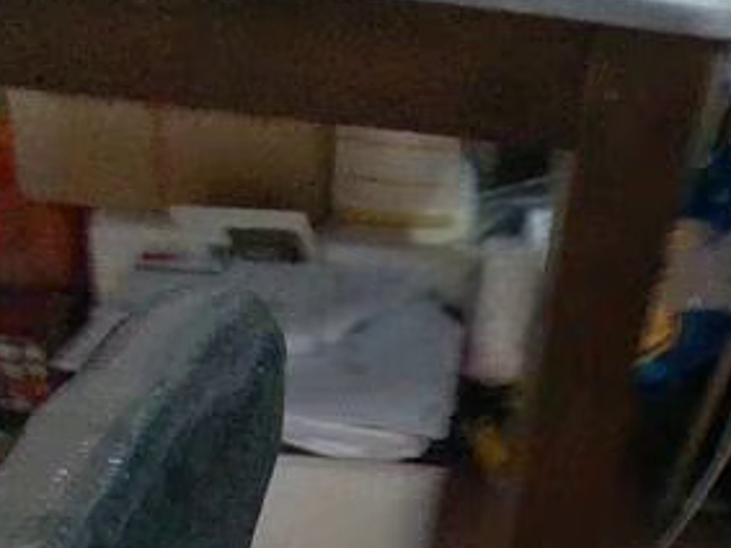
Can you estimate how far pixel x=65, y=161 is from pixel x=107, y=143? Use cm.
About 5.0 cm, straight-line.
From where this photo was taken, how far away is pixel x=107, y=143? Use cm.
Somewhere near 107.5 cm.
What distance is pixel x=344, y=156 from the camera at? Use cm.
109.5 cm or so.
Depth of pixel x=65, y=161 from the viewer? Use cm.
Its depth is about 109.5 cm.
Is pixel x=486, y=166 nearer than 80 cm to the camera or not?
no
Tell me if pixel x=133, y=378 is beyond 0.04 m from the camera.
yes
